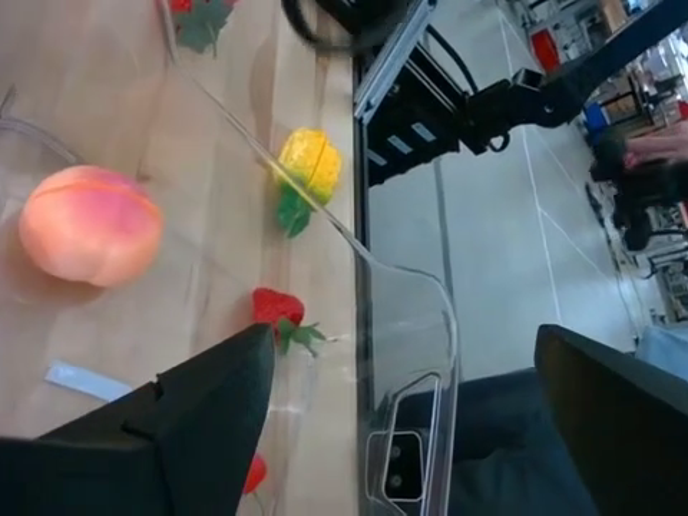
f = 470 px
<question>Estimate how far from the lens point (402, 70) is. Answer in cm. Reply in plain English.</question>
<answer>Roughly 54.3 cm from the viewpoint.</answer>
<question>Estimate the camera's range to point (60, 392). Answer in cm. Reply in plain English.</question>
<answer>I'd estimate 20.7 cm.</answer>
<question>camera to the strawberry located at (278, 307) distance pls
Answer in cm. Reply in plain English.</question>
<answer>Maybe 28.3 cm.</answer>
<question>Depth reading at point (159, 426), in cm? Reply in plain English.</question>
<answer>I'd estimate 6.1 cm.</answer>
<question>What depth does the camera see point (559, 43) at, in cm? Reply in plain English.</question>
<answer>Depth: 447.5 cm.</answer>
